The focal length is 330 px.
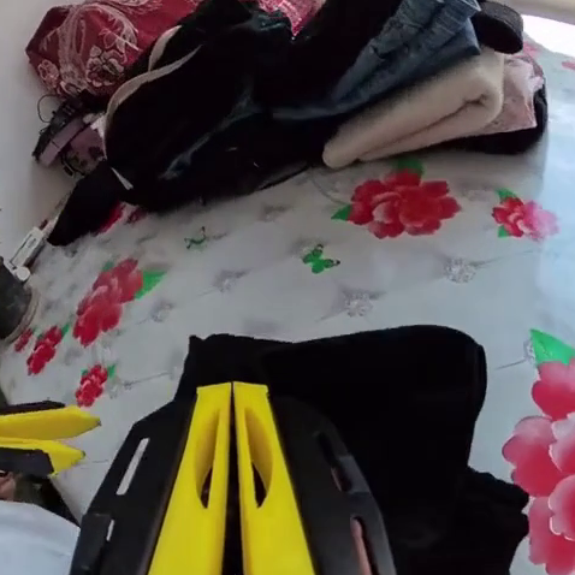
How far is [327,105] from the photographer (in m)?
0.49

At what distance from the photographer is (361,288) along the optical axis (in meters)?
0.39

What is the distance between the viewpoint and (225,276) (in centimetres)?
50.0

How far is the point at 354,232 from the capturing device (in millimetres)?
455

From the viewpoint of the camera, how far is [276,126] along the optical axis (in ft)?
1.80

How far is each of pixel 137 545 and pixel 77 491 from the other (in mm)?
442

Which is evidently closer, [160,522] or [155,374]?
[160,522]

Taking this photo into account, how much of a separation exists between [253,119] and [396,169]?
23.9cm

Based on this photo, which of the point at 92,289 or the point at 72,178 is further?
the point at 72,178

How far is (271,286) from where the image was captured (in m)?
0.45

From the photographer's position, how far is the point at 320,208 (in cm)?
51.5

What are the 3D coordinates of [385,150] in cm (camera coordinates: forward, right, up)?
(50.6, 15.1, 21.1)

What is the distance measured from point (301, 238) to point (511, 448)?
361mm

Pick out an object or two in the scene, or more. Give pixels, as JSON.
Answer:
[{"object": "black pants", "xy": [396, 419]}]

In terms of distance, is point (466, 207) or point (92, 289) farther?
point (92, 289)

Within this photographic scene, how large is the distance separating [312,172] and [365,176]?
0.328 feet

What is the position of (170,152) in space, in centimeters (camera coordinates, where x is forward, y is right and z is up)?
(59.6, -20.1, 26.1)

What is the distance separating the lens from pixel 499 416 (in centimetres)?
24.8
